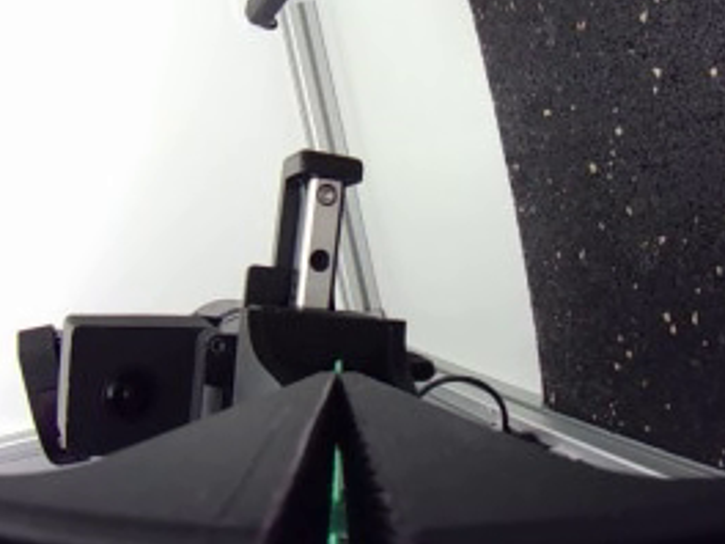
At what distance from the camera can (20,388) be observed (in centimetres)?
69.4

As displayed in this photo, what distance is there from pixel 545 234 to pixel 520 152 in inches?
2.50

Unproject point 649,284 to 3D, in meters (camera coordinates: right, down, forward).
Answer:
(0.178, 0.010, 0.359)

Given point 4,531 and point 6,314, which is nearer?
point 4,531

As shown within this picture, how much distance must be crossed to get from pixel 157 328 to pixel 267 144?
0.629 meters

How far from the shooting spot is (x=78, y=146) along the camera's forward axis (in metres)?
0.699

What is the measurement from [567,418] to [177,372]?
0.361 metres

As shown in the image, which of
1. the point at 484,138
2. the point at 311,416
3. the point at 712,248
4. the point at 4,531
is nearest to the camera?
the point at 4,531

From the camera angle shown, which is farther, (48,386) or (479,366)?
(479,366)

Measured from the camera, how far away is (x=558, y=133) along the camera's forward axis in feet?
1.316

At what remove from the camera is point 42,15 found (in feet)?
2.170

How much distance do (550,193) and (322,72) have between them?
43.9 cm

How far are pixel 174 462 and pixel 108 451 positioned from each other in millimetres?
150

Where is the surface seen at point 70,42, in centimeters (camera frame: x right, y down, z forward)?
(-36.5, -28.1, 68.0)

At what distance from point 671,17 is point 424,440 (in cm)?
30.8

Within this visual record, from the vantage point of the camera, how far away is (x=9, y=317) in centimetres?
68.3

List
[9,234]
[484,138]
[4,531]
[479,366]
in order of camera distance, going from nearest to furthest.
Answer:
1. [4,531]
2. [484,138]
3. [479,366]
4. [9,234]

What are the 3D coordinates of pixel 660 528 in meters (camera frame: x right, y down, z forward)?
(0.022, 0.019, 0.040)

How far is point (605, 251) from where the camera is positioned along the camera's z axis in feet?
1.280

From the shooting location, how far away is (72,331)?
0.180 m

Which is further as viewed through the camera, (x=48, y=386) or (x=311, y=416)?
(x=48, y=386)

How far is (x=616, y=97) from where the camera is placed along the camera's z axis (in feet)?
1.127

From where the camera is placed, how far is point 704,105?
0.285 m
